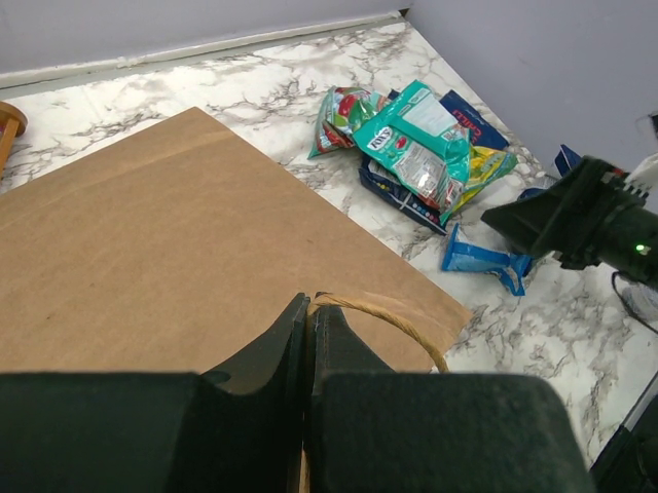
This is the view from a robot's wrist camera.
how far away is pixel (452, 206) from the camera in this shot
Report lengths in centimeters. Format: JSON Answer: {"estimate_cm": 50}
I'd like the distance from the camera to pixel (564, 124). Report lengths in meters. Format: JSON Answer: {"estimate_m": 0.66}
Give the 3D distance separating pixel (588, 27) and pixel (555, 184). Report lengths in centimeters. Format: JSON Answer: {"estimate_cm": 39}
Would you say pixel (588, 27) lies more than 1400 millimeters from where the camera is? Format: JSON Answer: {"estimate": false}
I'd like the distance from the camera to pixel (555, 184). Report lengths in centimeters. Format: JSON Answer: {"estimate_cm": 37}
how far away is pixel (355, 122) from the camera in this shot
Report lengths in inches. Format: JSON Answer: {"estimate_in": 20}
